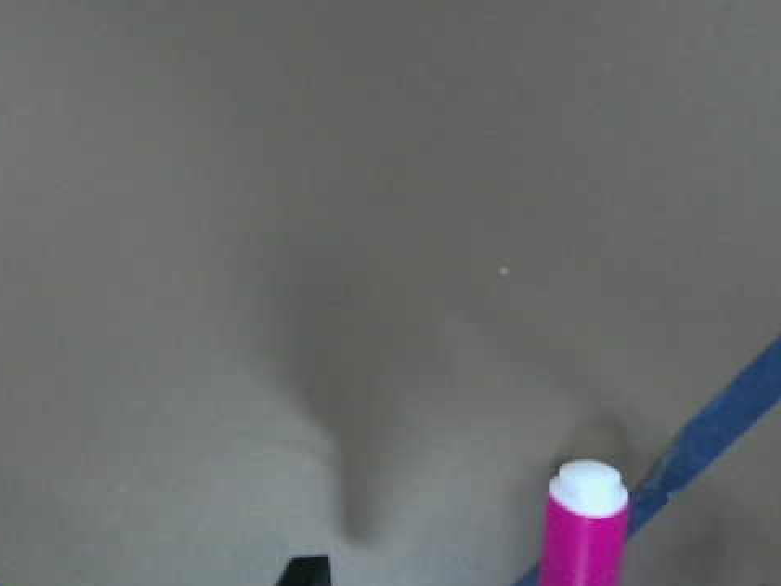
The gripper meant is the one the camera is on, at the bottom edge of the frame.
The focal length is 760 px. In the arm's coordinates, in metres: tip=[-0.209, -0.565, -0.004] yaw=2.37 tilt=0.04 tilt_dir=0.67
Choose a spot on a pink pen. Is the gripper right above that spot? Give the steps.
Pink pen: at (577, 581)
Where the gripper would land: (555, 568)
Offset right in the picture ≈ 0.003 m
Offset up in the picture ≈ 0.006 m
Picture right, in the arm's axes = (cos(yaw), sin(yaw)) = (cos(2.37), sin(2.37)) = (-0.717, 0.697)
Picture up, in the arm's axes = (-sin(yaw), cos(yaw)) = (-0.697, -0.717)
Move = offset right × picture right + offset up × picture up = 0.003 × (-0.717, 0.697) + 0.006 × (-0.697, -0.717) = (-0.006, -0.002) m
Target = tip + move = (-0.209, -0.565) + (-0.006, -0.002) = (-0.215, -0.567) m
Distance to move = √((-0.006)² + (-0.002)²) = 0.006 m
Lined up (within 0.02 m)? 0.006 < 0.02, so yes
